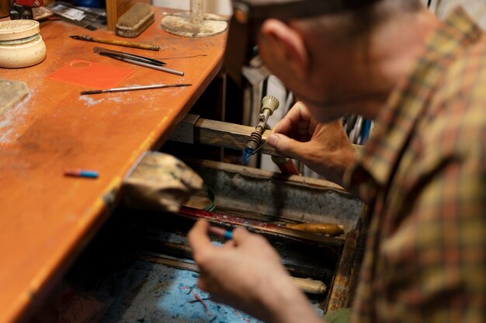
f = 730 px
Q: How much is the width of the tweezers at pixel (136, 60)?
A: 1.4 cm
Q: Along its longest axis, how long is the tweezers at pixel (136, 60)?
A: 13.9 cm
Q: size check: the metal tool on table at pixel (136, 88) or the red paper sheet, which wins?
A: The metal tool on table
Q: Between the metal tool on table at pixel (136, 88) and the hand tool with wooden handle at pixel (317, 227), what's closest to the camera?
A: The metal tool on table
